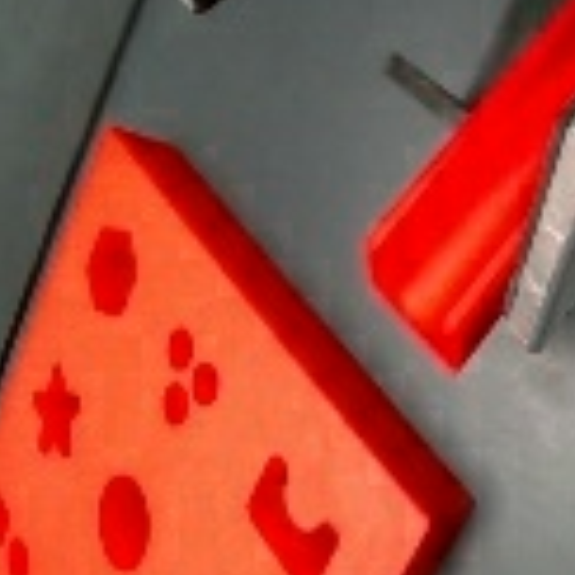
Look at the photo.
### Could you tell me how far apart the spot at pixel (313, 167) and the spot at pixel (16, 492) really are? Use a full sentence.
A string stretched from the spot at pixel (313, 167) to the spot at pixel (16, 492) would measure 8.5 in.

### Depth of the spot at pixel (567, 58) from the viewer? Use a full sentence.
The spot at pixel (567, 58) has a depth from the camera of 9.5 in.

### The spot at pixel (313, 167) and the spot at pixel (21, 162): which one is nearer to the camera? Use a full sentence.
Comparing the spot at pixel (313, 167) and the spot at pixel (21, 162), the smaller distance from the camera belongs to the spot at pixel (313, 167).

